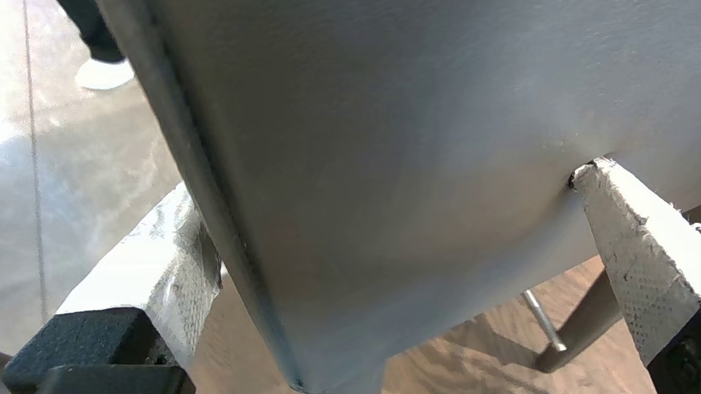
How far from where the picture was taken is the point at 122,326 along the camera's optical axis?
0.071m

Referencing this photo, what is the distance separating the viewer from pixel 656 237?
8.4 cm

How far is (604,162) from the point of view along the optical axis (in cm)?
10.9

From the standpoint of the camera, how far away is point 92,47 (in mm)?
1113

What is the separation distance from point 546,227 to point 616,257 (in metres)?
0.047

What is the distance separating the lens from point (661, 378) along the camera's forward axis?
0.081 m

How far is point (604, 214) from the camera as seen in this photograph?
10.4cm

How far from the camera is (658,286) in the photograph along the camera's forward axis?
83 millimetres

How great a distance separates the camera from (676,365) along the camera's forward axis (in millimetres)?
77

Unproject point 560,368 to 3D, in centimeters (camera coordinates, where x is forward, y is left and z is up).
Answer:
(66.2, -33.6, -27.4)

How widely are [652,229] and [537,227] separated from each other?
0.179ft

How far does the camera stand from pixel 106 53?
112.2 centimetres

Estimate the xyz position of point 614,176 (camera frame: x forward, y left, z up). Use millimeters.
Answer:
(104, -67, 5)

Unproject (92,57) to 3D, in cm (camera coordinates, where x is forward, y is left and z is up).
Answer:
(114.1, 67.6, 36.9)
